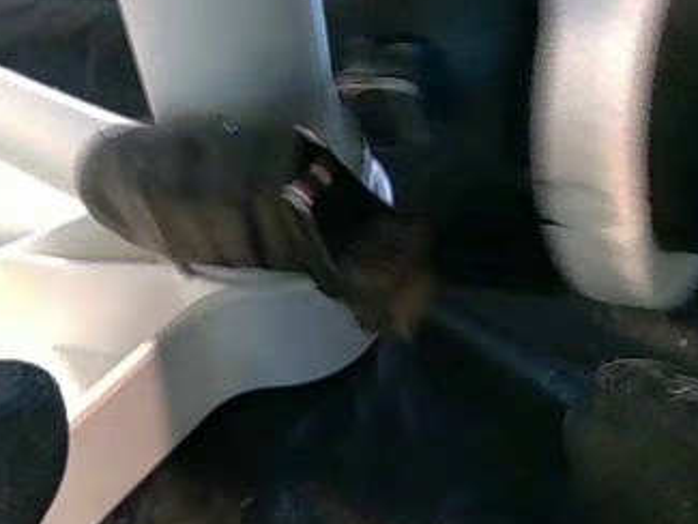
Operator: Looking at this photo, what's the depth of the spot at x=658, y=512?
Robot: 8.7 centimetres.
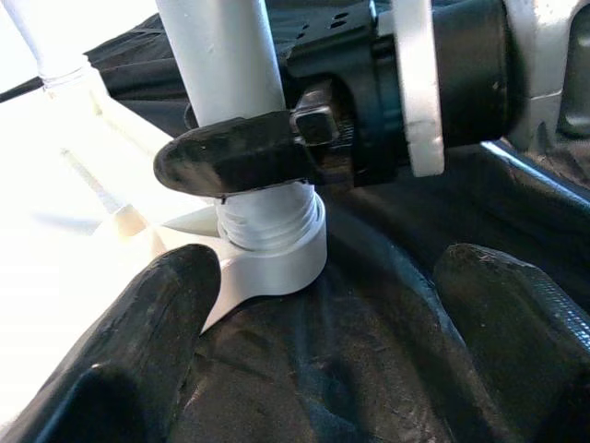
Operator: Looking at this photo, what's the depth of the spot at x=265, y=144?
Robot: 11.2 centimetres.
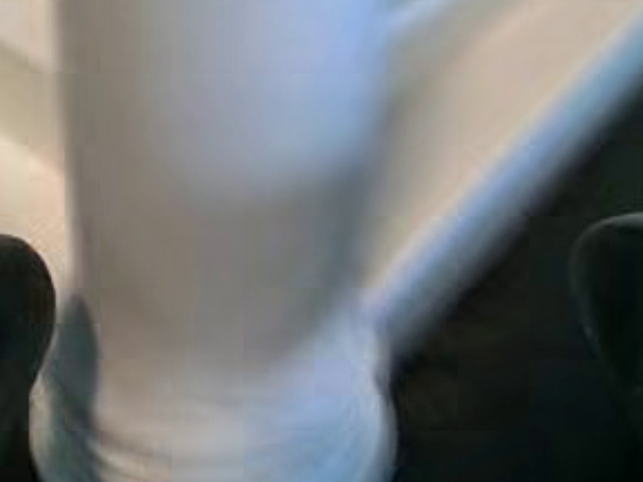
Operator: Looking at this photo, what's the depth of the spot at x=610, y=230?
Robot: 9.6 centimetres.
